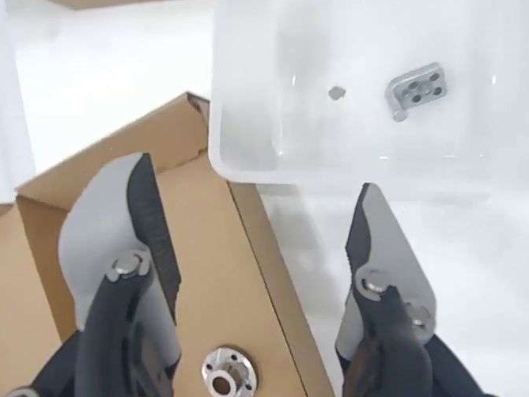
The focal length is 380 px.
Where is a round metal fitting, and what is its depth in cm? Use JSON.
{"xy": [227, 376], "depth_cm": 33.3}
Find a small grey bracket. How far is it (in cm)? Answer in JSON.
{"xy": [417, 90], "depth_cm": 28.0}
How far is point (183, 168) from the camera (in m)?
0.356
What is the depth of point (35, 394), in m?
0.072
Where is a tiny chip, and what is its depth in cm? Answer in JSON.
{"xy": [337, 90], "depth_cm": 30.3}
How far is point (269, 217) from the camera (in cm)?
32.8
